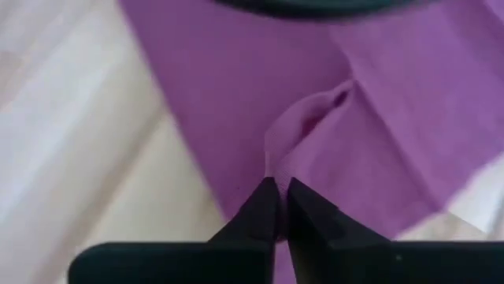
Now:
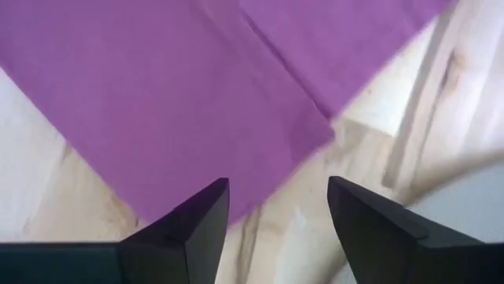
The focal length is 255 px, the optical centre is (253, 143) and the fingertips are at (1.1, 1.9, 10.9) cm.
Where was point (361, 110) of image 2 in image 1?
[459, 206]
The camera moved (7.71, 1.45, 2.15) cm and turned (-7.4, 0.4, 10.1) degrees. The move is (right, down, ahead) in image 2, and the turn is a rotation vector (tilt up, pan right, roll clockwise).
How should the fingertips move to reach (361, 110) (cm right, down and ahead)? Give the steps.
Match in image 1: (459, 206)
Lens distortion: small
With the camera's turn undone = (459, 206) rotated by (7.4, -0.4, -10.1) degrees = (458, 136)
Parallax in x = 458 - 361 = 97 px
Pixels from centre = 458 - 253 = 205 px
Depth = (focal length * move right - pixels from centre * move ahead) / parallax = (255 * 7.71 - 205 * 2.15) / 97 = (1966.05 - 440.75) / 97 = 1525.3 / 97 = 15.7 cm
Right of the camera = (x - centre x) * depth / focal length = (361 - 253) * 15.7 / 255 = 6.6 cm
Down from the camera = (y - centre y) * depth / focal length = (110 - 143) * 15.7 / 255 = -2.0 cm
Offset = (right, down, depth) - fingertips = (6.6, -2.0, 15.7) - (1.1, 1.9, 10.9) = (5.5, -3.9, 4.8) cm
Would closing now pinch that exact spot? no
